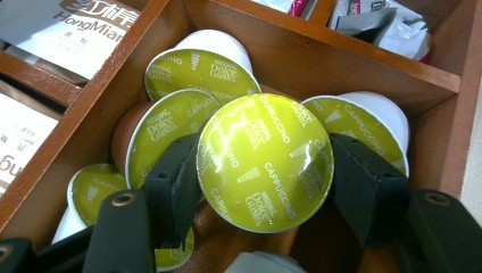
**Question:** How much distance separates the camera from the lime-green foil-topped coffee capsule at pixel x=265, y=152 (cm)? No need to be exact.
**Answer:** 8 centimetres

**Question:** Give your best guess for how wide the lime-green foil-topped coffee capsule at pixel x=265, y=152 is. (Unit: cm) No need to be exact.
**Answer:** 5 centimetres

